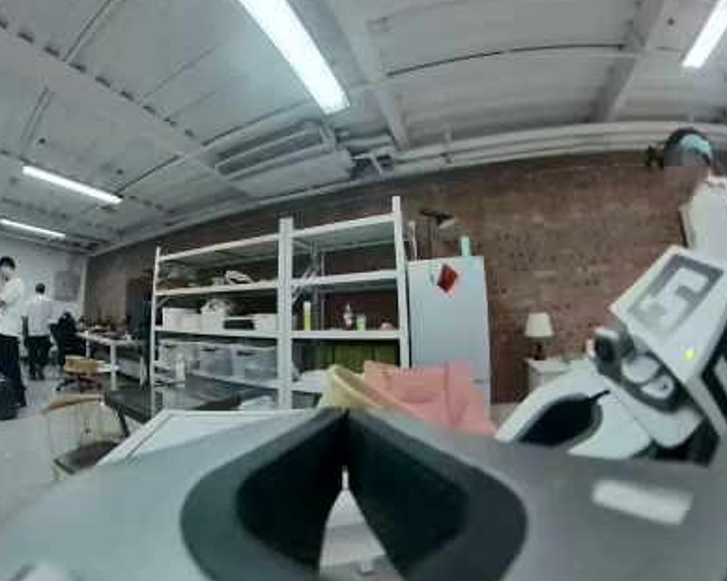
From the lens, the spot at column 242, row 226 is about 3.45 metres away.
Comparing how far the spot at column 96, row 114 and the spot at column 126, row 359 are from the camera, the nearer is the spot at column 96, row 114.
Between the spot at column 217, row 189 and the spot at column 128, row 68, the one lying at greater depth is the spot at column 217, row 189.
